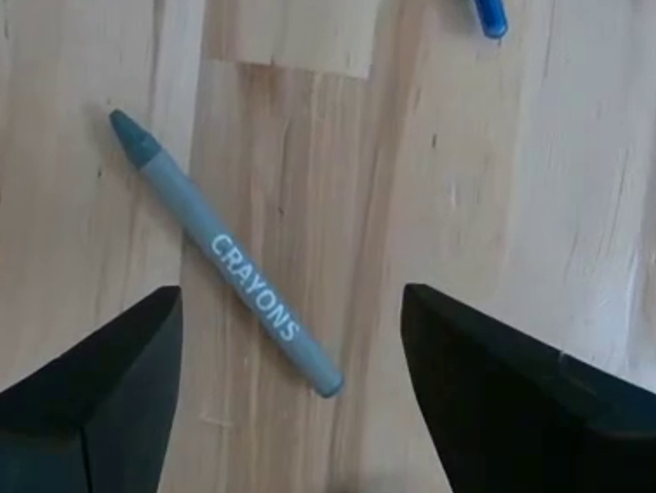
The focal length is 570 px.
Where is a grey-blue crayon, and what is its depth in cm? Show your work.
Pixel: (227, 253)
Endpoints: (115, 111), (334, 394)
Size in the image = √((334 - 115)² + (394 - 111)²) = 358 px
Physical size ≈ 8.9 cm
Depth = focal length · physical size / size in the image = 570 · 8.9 / 358 = 14.2 cm
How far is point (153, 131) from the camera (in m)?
0.136
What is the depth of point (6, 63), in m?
0.129
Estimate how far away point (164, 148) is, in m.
0.137
